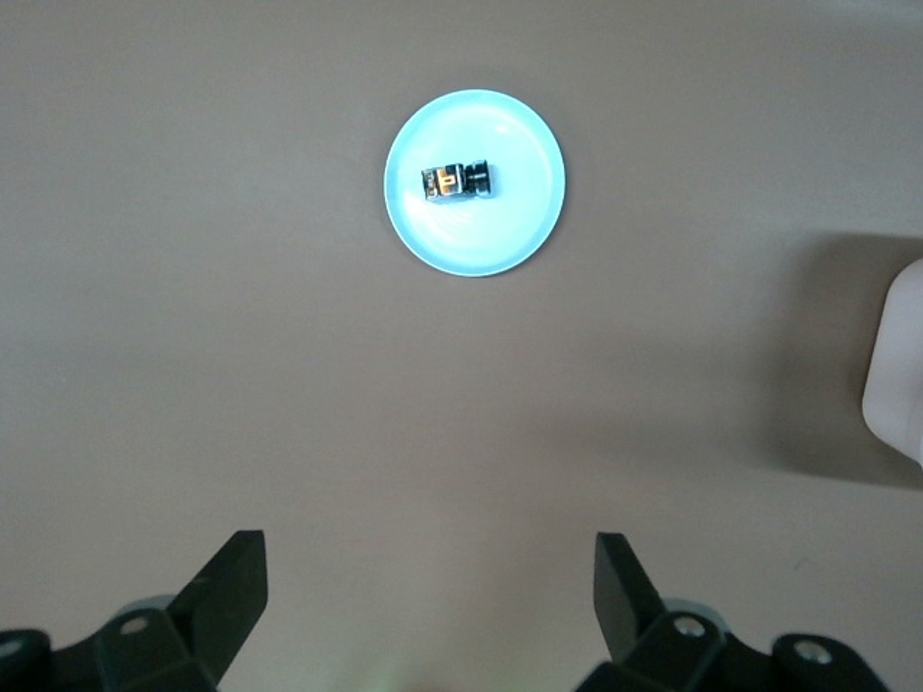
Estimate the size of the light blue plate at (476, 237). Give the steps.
Real size ≈ 18.6 cm
Edge pixels: (409, 247), (540, 117)
Apparent size = √((540 - 409)² + (247 - 117)²) = 185 px
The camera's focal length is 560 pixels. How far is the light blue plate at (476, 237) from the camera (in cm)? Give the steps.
Depth = focal length · real size / apparent size = 560 · 18.6 / 185 = 56.3 cm
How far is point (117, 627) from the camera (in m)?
0.102
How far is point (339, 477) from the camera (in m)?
0.654
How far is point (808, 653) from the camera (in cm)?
9.5
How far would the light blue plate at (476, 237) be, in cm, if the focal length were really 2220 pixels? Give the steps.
Depth = focal length · real size / apparent size = 2220 · 18.6 / 185 = 223.2 cm
